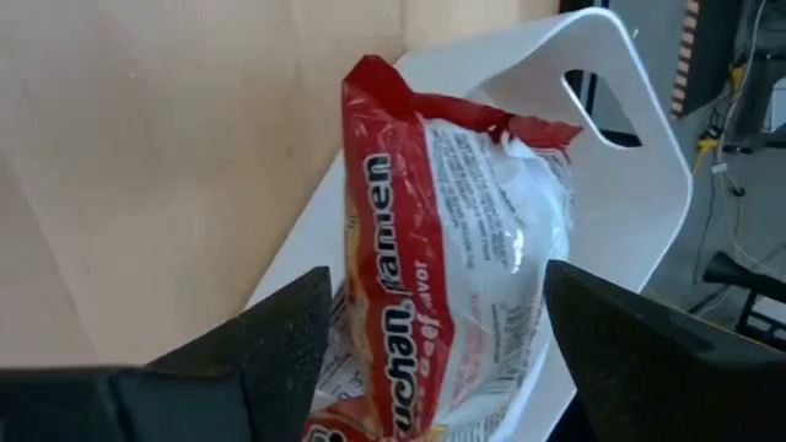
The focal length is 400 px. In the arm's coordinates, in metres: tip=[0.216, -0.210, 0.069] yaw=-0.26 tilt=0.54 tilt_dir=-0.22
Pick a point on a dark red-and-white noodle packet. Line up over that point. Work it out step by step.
Dark red-and-white noodle packet: at (455, 233)
Spot straight below the gripper: (430, 287)
Error right in the picture ≈ -0.001 m
Error up in the picture ≈ 0.019 m
Picture right, in the arm's axes = (cos(yaw), sin(yaw)) = (cos(-0.26), sin(-0.26)) = (0.966, -0.257)
Picture up, in the arm's axes = (-sin(yaw), cos(yaw)) = (0.257, 0.966)
Move = error right * picture right + error up * picture up = -0.001 * (0.966, -0.257) + 0.019 * (0.257, 0.966) = (0.004, 0.019) m
New position = tip + move = (0.216, -0.210) + (0.004, 0.019) = (0.220, -0.191) m
Distance to move = sqrt(0.004^2 + 0.019^2) = 0.019 m
Lined up before moving (within 0.02 m)? 0.019 < 0.02, so yes
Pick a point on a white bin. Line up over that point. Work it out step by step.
White bin: at (614, 147)
Spot straight below the gripper: (430, 287)
Error right in the picture ≈ 0.116 m
Error up in the picture ≈ 0.026 m
Picture right, in the arm's axes = (cos(yaw), sin(yaw)) = (cos(-0.26), sin(-0.26)) = (0.966, -0.257)
Picture up, in the arm's axes = (-sin(yaw), cos(yaw)) = (0.257, 0.966)
Move = error right * picture right + error up * picture up = 0.116 * (0.966, -0.257) + 0.026 * (0.257, 0.966) = (0.119, -0.005) m
New position = tip + move = (0.216, -0.210) + (0.119, -0.005) = (0.335, -0.215) m
Distance to move = sqrt(0.119^2 + (-0.005)^2) = 0.119 m
Lined up before moving (within 0.02 m)? 0.119 >= 0.02, so no
